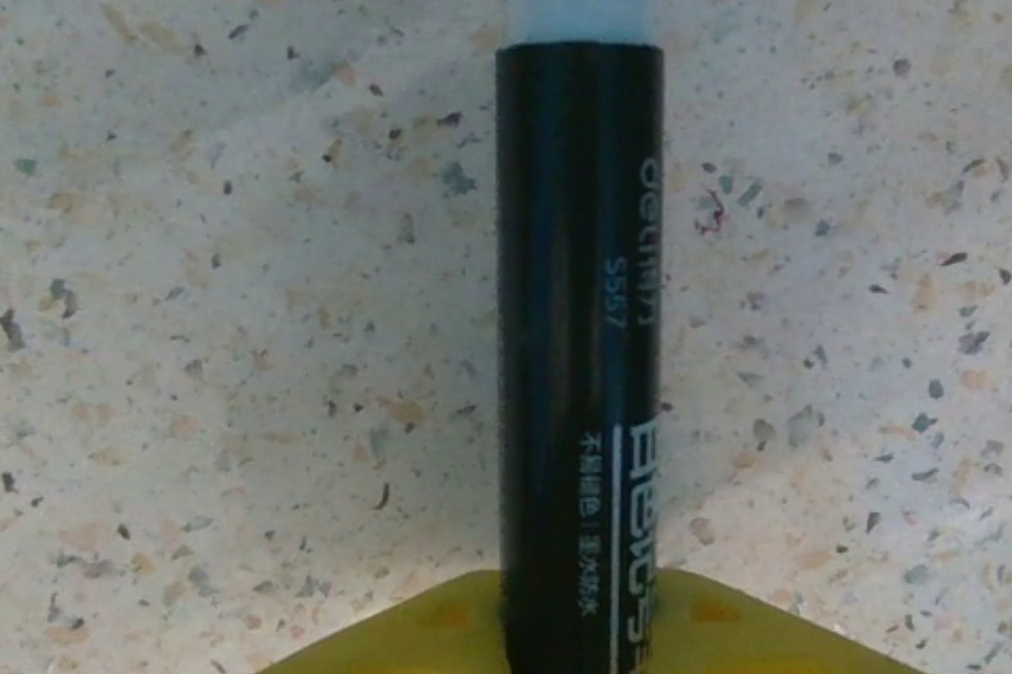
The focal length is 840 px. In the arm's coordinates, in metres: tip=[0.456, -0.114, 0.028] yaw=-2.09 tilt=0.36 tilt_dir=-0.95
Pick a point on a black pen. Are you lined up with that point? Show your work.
Black pen: pixel (579, 64)
Spot straight below the gripper: (583, 617)
Gap right in the image: about -0.002 m
Gap up in the image: about 0.058 m
Image right, in the arm's axes = (cos(yaw), sin(yaw)) = (cos(-2.09), sin(-2.09)) = (-0.496, -0.868)
Image up, in the arm's axes = (-sin(yaw), cos(yaw)) = (0.868, -0.496)
Move = gap right * image right + gap up * image up = -0.002 * (-0.496, -0.868) + 0.058 * (0.868, -0.496) = (0.051, -0.027) m
New position = tip + move = (0.456, -0.114) + (0.051, -0.027) = (0.507, -0.141) m
Distance to move = sqrt(0.051^2 + (-0.027)^2) = 0.058 m
Lined up (within 0.02 m)? 0.058 >= 0.02, so no
